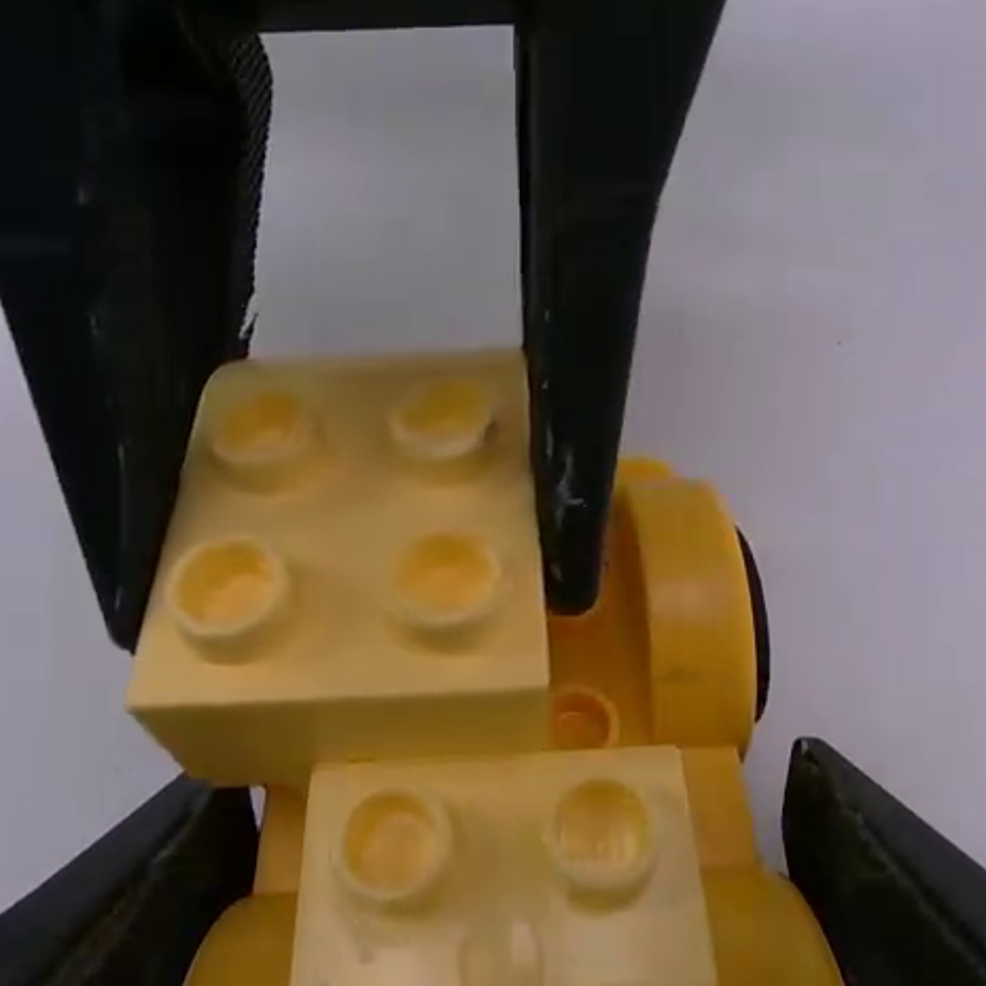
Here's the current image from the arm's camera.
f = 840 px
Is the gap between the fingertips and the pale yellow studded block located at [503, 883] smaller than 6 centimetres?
yes
